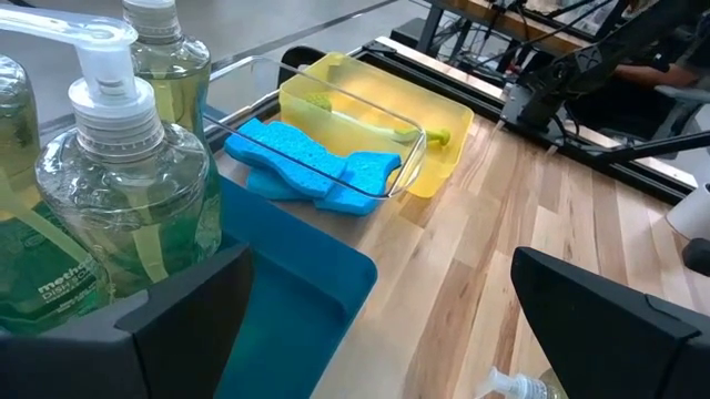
pixel <663, 24> distance to camera ... 486 mm.
nearest pick (pixel <421, 346>, pixel <337, 106>) ... Pixel <421, 346>.
pixel <526, 257> vs pixel <378, 32> farther ... Pixel <378, 32>.
pixel <639, 339> z distance from camera ... 65 mm.
estimated depth of pixel <315, 350> ... 314 mm.
